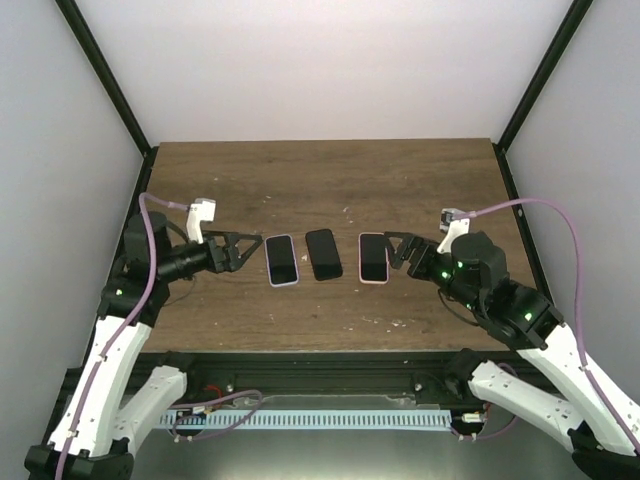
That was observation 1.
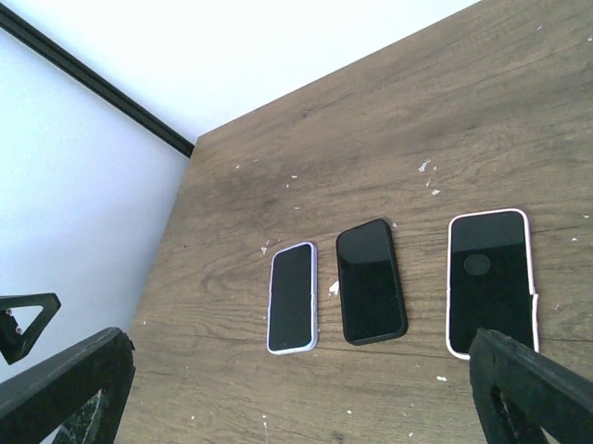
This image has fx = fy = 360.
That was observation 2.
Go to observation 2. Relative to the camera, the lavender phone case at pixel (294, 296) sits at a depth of 19.5 inches.
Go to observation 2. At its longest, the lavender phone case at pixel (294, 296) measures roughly 6.0 inches.
